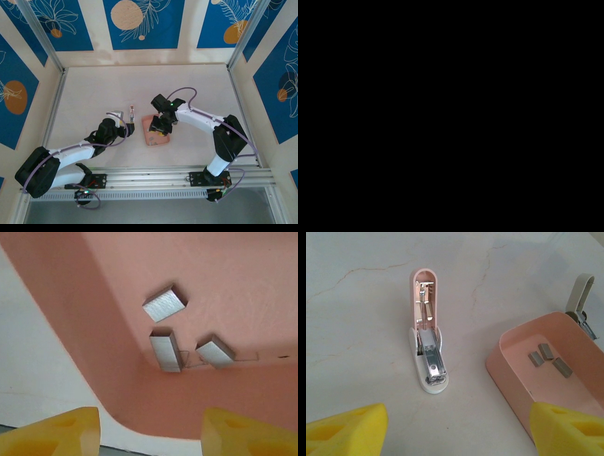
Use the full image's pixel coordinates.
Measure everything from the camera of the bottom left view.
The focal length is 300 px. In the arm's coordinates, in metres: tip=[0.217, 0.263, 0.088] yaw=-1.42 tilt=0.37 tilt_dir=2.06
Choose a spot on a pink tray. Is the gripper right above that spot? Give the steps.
Pink tray: at (263, 243)
Going straight down, the gripper lands at: (201, 305)
Gap right in the image ≈ 0.024 m
Gap up in the image ≈ 0.035 m
Image right, in the arm's axes = (cos(yaw), sin(yaw)) = (cos(-1.42), sin(-1.42)) = (0.150, -0.989)
Image up, in the arm's axes = (-sin(yaw), cos(yaw)) = (0.989, 0.150)
Move = gap right × image right + gap up × image up = 0.024 × (0.150, -0.989) + 0.035 × (0.989, 0.150) = (0.038, -0.018) m
Target = tip + move = (0.217, 0.263) + (0.038, -0.018) = (0.255, 0.245) m
Distance to move = √(0.038² + (-0.018)²) = 0.042 m
Lined up (within 0.02 m)? 0.042 ≥ 0.02, so no
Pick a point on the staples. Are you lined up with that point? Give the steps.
Staples: at (164, 304)
Going straight down, the gripper lands at: (201, 305)
Gap right in the image ≈ -0.017 m
Gap up in the image ≈ 0.000 m
Image right, in the arm's axes = (cos(yaw), sin(yaw)) = (cos(-1.42), sin(-1.42)) = (0.150, -0.989)
Image up, in the arm's axes = (-sin(yaw), cos(yaw)) = (0.989, 0.150)
Move = gap right × image right + gap up × image up = -0.017 × (0.150, -0.989) + 0.000 × (0.989, 0.150) = (-0.003, 0.017) m
Target = tip + move = (0.217, 0.263) + (-0.003, 0.017) = (0.214, 0.280) m
Distance to move = √((-0.003)² + 0.017²) = 0.017 m
Lined up (within 0.02 m)? 0.017 < 0.02, so yes
